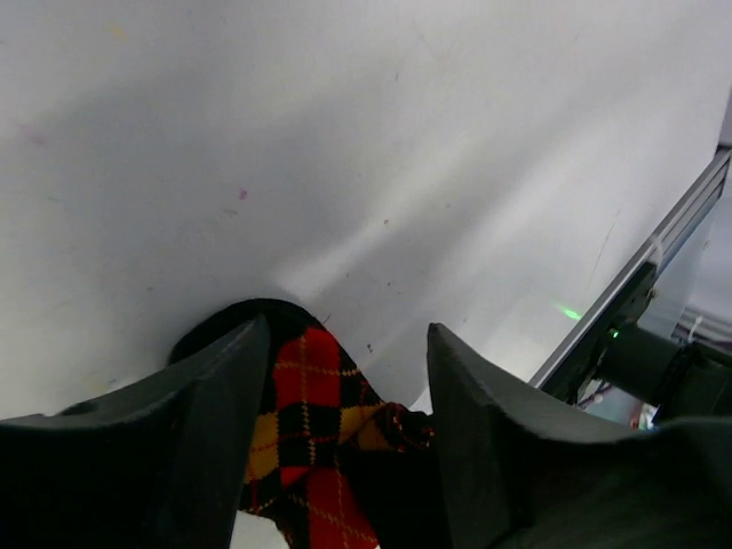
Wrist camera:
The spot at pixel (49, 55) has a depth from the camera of 9.9 centimeters.
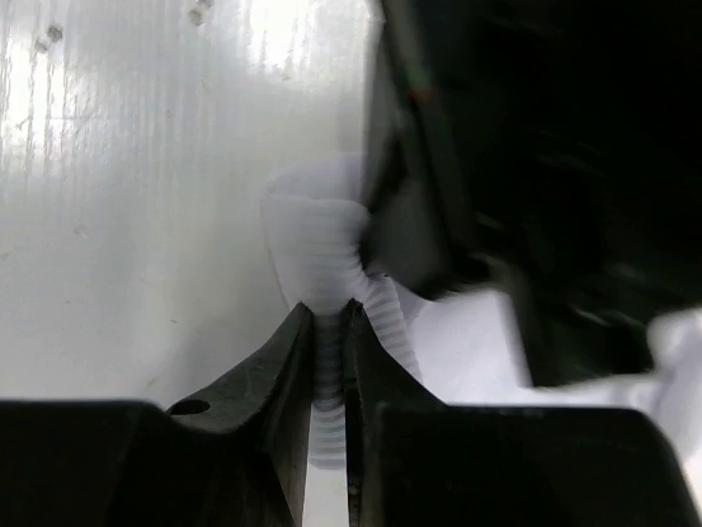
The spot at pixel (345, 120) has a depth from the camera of 16.9 centimeters.
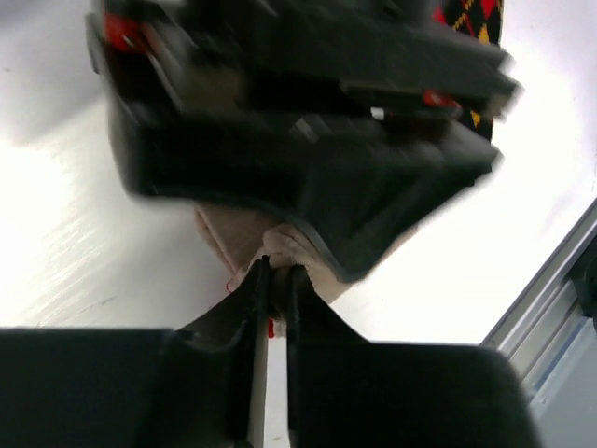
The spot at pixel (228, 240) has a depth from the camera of 15.6 centimeters.
